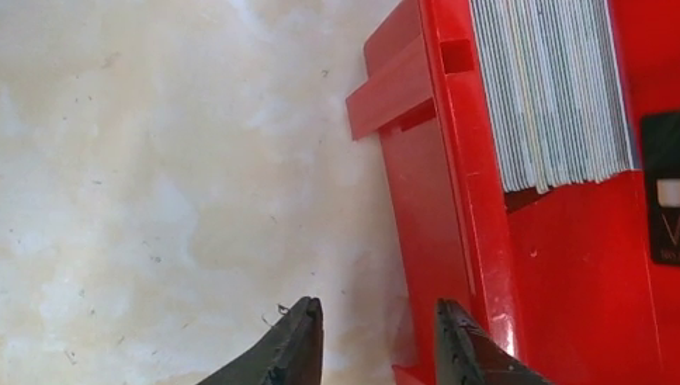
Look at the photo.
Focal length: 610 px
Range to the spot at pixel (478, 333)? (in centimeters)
12.6 centimeters
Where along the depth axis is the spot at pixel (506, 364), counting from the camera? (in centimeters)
10.7 centimeters
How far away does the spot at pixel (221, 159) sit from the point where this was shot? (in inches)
7.7 inches
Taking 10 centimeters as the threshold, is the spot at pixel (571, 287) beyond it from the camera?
yep
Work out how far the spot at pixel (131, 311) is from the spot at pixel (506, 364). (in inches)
4.8 inches
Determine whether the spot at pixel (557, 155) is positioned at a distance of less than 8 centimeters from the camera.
nope
